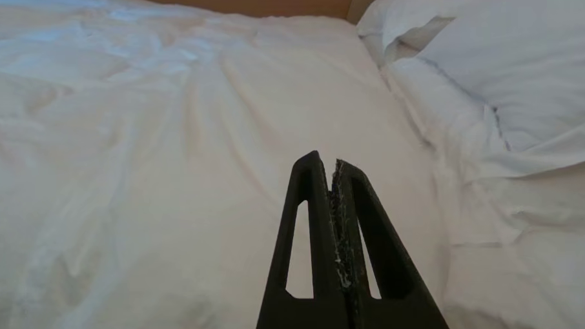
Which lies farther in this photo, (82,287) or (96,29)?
(96,29)

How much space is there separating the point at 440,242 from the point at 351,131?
17.3cm

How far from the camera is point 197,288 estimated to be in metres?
0.34

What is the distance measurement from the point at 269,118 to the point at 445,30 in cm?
70.0

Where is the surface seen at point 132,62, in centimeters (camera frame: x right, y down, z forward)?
(-35.0, -22.0, 93.6)

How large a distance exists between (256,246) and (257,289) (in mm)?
38

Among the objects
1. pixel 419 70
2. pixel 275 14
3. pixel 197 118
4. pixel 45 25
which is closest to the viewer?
pixel 197 118

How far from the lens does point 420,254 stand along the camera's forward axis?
0.40 meters

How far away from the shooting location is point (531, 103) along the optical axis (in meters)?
0.55

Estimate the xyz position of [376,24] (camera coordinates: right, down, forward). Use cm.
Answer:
(28.7, -47.4, 145.5)

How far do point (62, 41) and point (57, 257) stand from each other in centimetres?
83.3

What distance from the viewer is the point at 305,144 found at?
480 mm

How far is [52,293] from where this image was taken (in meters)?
0.37

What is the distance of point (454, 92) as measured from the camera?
78.5 cm

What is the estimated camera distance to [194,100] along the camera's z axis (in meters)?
0.61

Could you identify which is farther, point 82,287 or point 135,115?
point 135,115

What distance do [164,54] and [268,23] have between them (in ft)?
2.16

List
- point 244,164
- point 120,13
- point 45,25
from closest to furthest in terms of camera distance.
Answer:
1. point 244,164
2. point 45,25
3. point 120,13

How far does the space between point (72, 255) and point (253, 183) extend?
17.7cm

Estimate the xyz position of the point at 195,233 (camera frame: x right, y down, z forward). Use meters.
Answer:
(-0.086, 0.062, 0.368)

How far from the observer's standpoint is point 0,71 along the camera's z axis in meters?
0.76

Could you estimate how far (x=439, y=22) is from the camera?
1.15 meters

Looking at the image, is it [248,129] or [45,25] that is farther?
[45,25]
